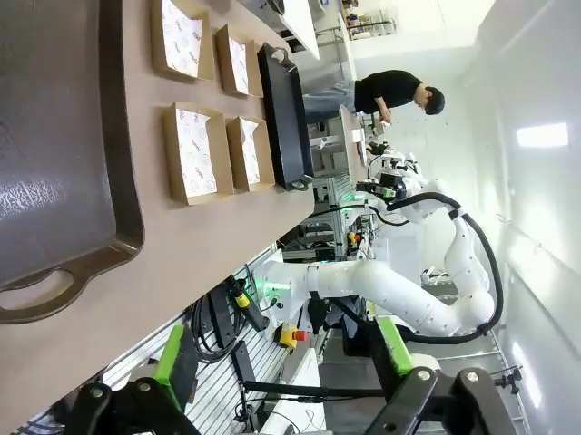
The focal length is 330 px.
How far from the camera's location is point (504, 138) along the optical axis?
3264 millimetres

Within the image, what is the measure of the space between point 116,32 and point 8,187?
215 mm

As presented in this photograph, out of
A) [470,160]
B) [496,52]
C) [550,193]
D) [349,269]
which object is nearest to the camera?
[349,269]

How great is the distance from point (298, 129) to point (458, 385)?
0.98 metres

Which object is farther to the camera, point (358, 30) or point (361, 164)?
point (358, 30)

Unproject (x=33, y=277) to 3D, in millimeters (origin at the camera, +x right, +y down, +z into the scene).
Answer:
(-226, 49, 224)

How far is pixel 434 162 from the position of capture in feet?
15.15

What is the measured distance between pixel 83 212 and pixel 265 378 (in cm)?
86.4

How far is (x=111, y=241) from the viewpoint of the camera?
0.32 meters

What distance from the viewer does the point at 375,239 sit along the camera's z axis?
9.385ft

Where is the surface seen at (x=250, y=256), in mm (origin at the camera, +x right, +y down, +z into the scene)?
(-79, 68, 646)

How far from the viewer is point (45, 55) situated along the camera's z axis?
231mm

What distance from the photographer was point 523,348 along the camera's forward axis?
2814 mm

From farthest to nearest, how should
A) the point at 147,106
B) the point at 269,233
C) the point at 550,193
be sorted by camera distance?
the point at 550,193 → the point at 269,233 → the point at 147,106

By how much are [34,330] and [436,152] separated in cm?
515.4

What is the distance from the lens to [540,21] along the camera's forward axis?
1760mm

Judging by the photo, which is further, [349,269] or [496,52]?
[496,52]

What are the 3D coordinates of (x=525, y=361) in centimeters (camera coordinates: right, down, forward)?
(258.7, 153.4, 271.6)

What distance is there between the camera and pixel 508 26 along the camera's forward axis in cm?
237.4

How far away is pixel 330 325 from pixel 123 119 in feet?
9.66

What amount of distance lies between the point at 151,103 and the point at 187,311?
1.437ft

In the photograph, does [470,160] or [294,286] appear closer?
[294,286]

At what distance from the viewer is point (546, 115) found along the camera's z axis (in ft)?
7.02
